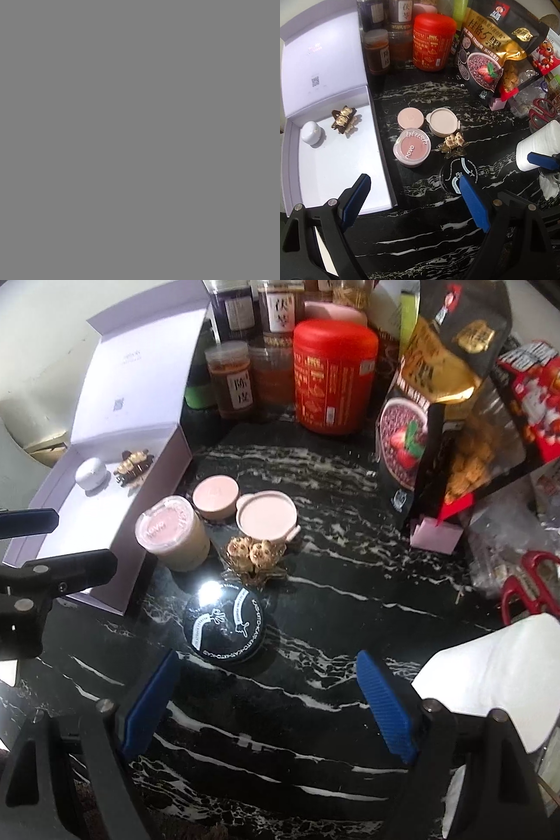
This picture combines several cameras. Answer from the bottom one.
distance point column 201, row 456 to the black round compact seen at column 225, row 623	0.240 m
depth to the black round compact seen at column 225, row 623	0.199 m
z offset point column 203, row 465 from point column 447, row 509	0.128 m
camera proximity point column 241, row 574 vs point column 201, row 456	point column 241, row 574
point column 241, row 438 vs point column 211, row 716 closest	point column 211, row 716
camera-to-point column 194, row 439 distance	0.351 m
